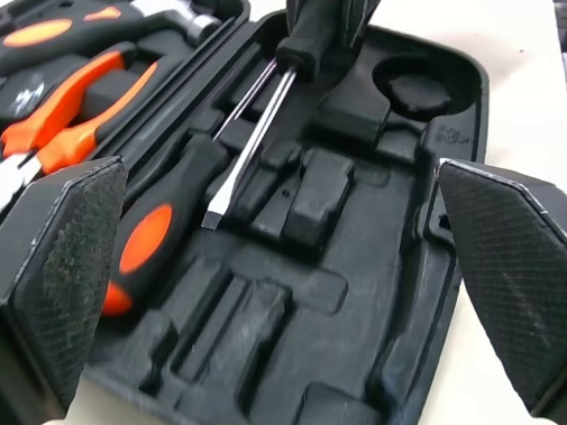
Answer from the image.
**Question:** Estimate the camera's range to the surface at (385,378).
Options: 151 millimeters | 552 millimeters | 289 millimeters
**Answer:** 151 millimeters

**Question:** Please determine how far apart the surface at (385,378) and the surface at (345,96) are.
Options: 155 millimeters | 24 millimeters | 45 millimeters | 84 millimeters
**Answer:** 155 millimeters

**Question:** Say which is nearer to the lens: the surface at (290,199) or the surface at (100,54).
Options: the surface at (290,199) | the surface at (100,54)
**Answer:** the surface at (290,199)

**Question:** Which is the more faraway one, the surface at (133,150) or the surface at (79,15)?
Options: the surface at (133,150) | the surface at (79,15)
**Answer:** the surface at (79,15)

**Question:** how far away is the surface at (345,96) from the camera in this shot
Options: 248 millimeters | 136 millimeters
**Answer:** 248 millimeters

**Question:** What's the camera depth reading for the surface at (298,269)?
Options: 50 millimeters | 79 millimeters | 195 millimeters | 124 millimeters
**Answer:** 195 millimeters

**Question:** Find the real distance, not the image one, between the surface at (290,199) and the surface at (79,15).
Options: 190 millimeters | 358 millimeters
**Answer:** 190 millimeters

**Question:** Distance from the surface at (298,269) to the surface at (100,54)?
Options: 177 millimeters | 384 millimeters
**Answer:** 177 millimeters

